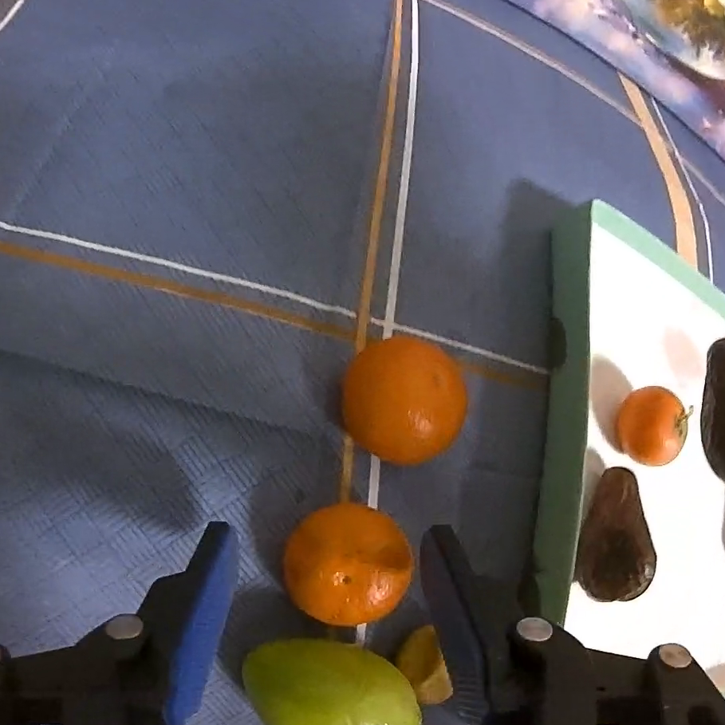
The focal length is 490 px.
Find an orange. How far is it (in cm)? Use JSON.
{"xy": [403, 388], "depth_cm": 13.1}
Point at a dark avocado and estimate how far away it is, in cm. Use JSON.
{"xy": [616, 558], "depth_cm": 14.7}
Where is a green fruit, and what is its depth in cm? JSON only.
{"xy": [337, 702], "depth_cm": 10.8}
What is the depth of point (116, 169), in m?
0.143
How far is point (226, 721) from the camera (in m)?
0.125
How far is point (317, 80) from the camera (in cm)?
17.4
